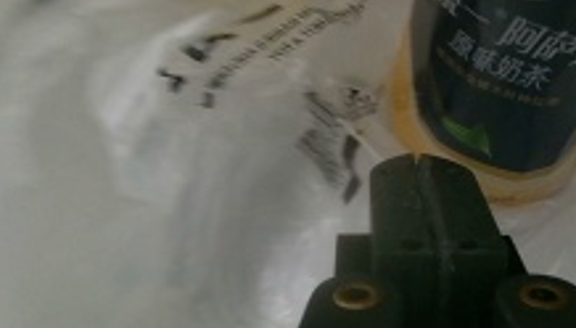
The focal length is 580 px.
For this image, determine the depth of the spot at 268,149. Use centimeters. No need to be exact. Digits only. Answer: 18
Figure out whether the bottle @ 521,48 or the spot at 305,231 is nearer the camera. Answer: bottle @ 521,48
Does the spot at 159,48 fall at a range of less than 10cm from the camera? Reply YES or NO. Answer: NO
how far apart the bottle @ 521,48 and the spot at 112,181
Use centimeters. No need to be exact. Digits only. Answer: 13
